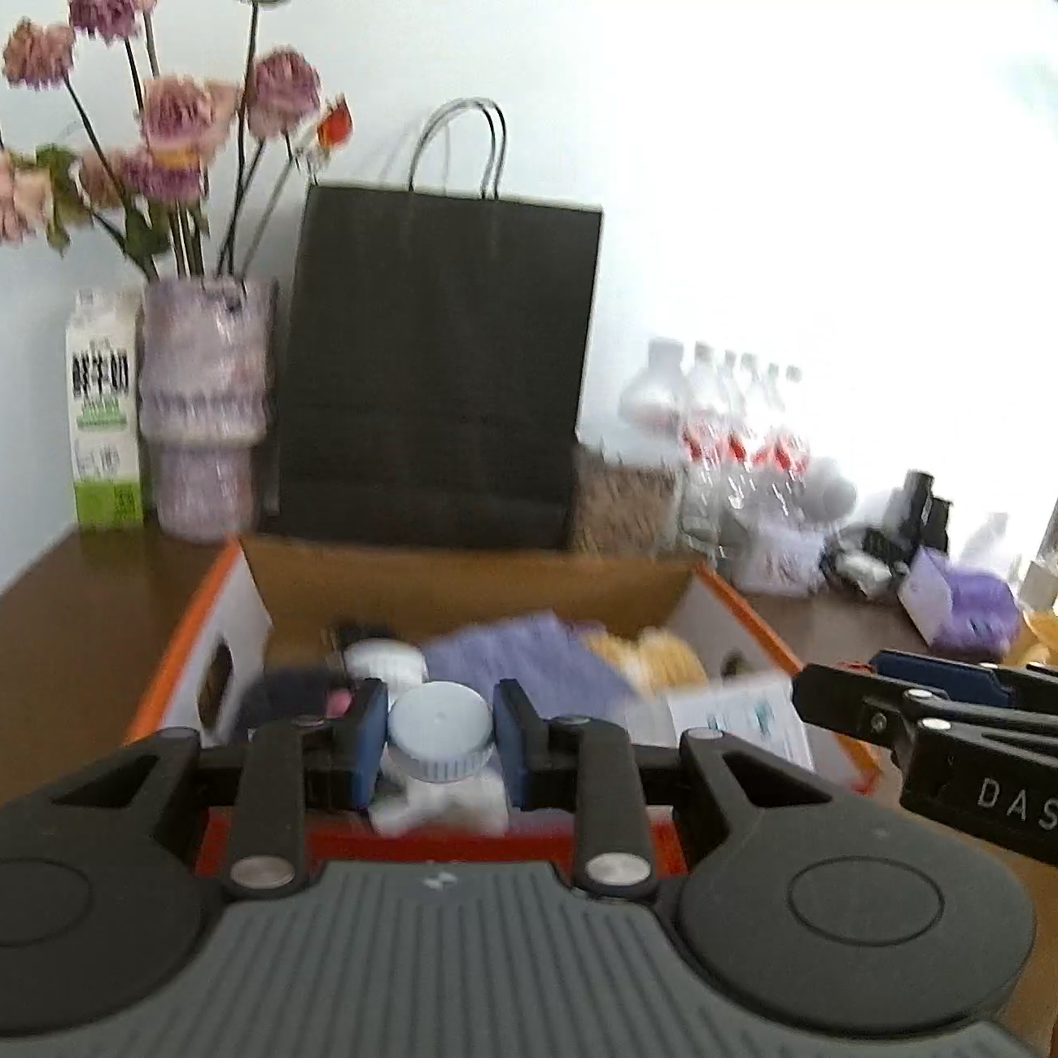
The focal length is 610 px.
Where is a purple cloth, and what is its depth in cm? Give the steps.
Position in the image: (539, 652)
Edge pixels: (440, 637), (630, 686)
Span in pixels = √((630 − 440)² + (686 − 637)²) = 196 px
True span ≈ 10.3 cm
Depth = focal length × true span ÷ span in pixels = 610 × 10.3 ÷ 196 = 32.1 cm
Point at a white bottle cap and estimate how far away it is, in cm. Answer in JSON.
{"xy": [440, 725], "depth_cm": 12.7}
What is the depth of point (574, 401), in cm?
49.9
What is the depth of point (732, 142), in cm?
50.6
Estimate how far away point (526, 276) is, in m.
0.468
